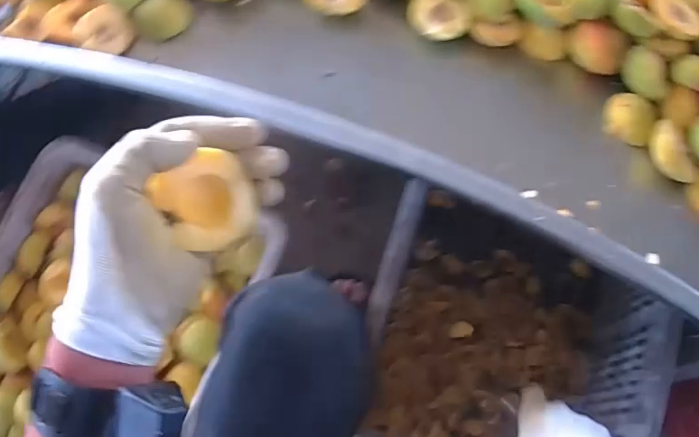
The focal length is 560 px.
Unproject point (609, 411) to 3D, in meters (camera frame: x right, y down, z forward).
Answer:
(0.347, 0.220, 0.629)

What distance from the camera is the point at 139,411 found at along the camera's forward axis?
0.239 meters

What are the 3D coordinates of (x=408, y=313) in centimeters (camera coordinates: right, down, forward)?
(8.7, 13.4, 79.9)

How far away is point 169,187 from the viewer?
0.951 ft

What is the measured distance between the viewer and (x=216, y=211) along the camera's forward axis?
30.5 centimetres

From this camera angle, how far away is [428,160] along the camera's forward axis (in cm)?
45.5

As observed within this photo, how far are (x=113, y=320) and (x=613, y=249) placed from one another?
37.9cm

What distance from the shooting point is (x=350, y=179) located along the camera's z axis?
88.8cm

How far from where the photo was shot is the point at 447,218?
0.872 m

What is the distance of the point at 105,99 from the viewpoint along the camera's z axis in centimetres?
88.2

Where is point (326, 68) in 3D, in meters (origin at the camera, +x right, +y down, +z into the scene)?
(-0.018, -0.150, 0.543)

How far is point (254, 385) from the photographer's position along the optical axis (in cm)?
34.0

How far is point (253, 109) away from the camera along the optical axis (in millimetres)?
470
